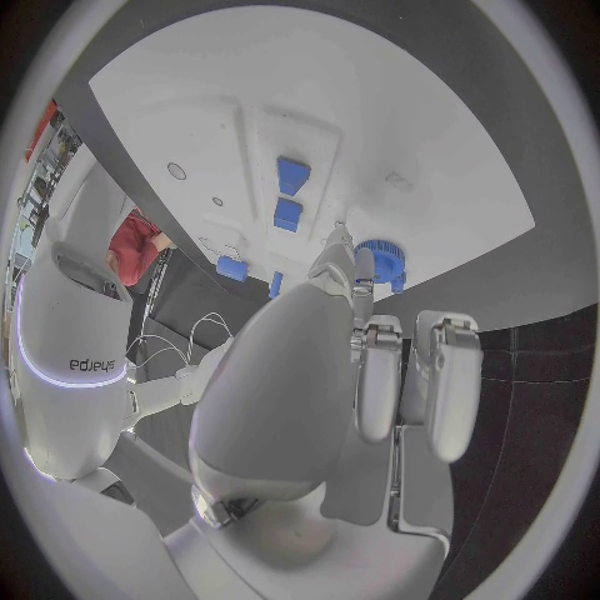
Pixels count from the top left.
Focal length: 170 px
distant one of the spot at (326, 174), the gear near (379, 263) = gear near (379, 263)
